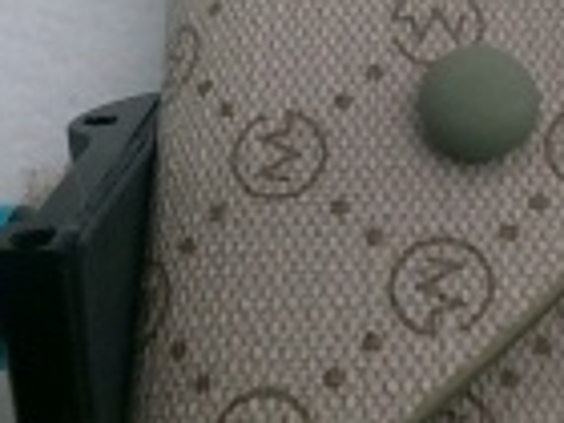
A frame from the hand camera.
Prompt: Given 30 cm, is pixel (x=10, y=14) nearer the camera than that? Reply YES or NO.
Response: YES

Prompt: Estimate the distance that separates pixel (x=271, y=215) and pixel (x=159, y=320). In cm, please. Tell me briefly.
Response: Roughly 1.4 cm.

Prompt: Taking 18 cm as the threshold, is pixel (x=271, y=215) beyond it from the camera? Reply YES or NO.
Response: NO

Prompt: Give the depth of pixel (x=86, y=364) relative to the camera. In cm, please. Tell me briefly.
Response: About 7.3 cm from the camera.

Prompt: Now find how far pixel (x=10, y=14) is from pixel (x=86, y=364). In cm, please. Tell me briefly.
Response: Looks like 7.0 cm.

